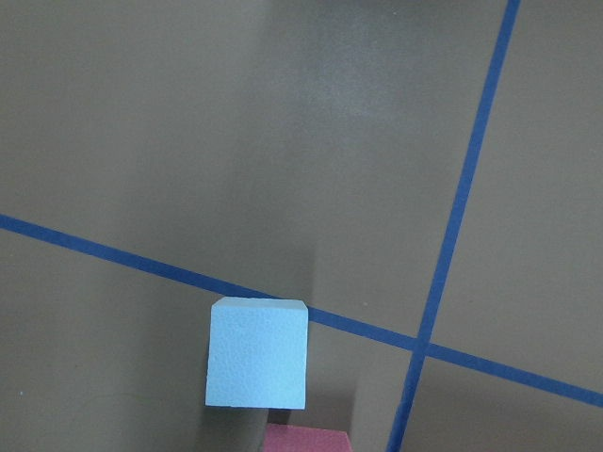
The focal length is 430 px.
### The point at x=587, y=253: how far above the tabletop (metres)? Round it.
About 0.00 metres.

